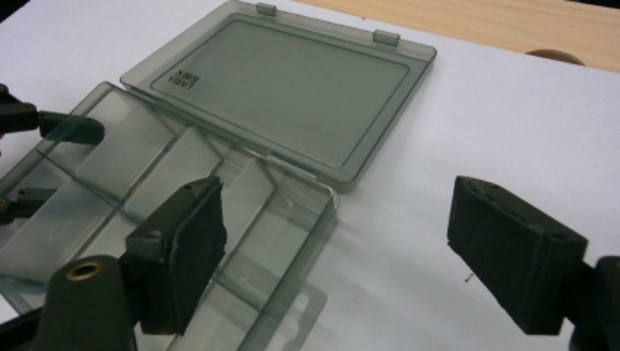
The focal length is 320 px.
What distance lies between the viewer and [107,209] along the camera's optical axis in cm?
21.6

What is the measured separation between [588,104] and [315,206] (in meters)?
0.18

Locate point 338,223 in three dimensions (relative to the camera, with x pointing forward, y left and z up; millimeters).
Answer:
(191, -17, -29)

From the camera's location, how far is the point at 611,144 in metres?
0.18

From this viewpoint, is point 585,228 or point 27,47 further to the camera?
point 27,47

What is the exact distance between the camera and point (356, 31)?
0.26 m

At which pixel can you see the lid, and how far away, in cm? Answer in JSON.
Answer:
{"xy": [284, 88], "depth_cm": 24.4}

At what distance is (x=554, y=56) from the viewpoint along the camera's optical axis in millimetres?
245

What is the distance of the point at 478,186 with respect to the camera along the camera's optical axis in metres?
0.09

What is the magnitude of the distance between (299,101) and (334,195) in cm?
10.5

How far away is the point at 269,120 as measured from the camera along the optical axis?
23.2cm

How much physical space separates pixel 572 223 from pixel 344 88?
0.16m

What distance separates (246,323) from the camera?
174mm

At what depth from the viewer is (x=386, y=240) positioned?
0.594 feet

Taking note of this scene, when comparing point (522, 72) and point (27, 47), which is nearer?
point (522, 72)

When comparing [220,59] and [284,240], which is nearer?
[284,240]

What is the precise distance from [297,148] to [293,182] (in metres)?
0.04

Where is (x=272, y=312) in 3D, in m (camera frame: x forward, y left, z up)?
(0.138, 0.016, -0.060)
